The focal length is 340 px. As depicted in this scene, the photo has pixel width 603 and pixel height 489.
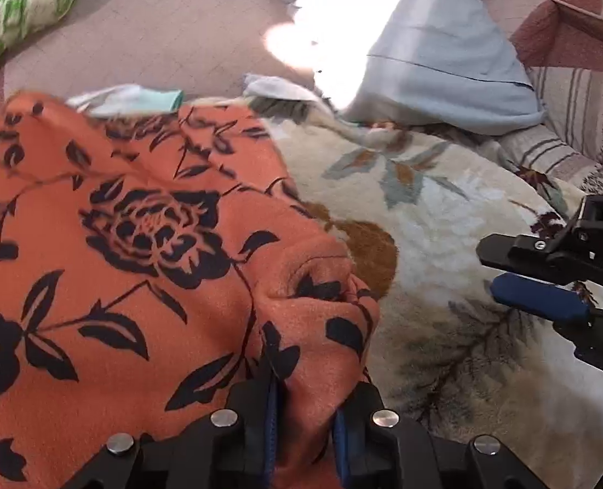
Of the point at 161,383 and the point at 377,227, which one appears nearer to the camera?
the point at 161,383

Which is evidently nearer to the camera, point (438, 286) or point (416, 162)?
point (438, 286)

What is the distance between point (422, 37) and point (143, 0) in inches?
14.11

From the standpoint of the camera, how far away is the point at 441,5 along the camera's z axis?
0.342 metres

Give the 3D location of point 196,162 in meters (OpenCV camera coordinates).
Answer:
(-0.061, -0.049, 0.187)

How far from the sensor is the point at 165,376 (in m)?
0.101

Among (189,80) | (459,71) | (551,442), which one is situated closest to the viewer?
(551,442)

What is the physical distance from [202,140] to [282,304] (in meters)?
0.150

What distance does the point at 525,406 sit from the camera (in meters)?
0.148

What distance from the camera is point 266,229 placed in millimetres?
143

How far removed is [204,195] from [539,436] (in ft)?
0.752

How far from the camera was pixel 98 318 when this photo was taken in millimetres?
102

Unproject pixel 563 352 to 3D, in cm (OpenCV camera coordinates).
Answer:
(19.2, 7.5, 18.1)

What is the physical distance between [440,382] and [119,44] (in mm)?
483

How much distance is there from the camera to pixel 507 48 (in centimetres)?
38.8

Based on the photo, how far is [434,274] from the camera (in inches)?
8.85

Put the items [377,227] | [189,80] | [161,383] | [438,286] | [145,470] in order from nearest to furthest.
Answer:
[145,470] < [161,383] < [438,286] < [377,227] < [189,80]

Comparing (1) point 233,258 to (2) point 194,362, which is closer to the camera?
(2) point 194,362

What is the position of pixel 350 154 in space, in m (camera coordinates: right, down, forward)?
(0.050, -0.092, 0.330)

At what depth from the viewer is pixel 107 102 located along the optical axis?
0.324m

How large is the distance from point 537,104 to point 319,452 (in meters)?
0.564

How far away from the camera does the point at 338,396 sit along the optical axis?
83 mm
